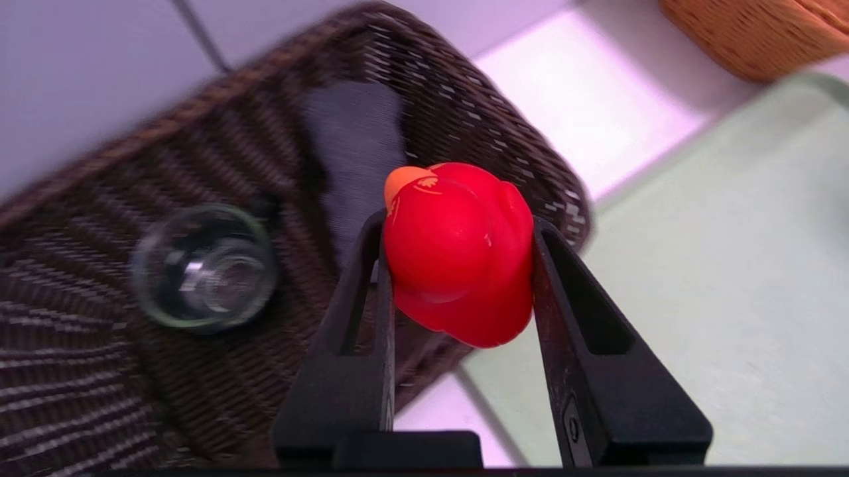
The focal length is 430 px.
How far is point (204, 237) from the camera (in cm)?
27.0
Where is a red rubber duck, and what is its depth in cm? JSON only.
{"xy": [458, 256], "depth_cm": 9.7}
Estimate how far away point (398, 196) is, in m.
0.105
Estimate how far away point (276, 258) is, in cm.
29.9
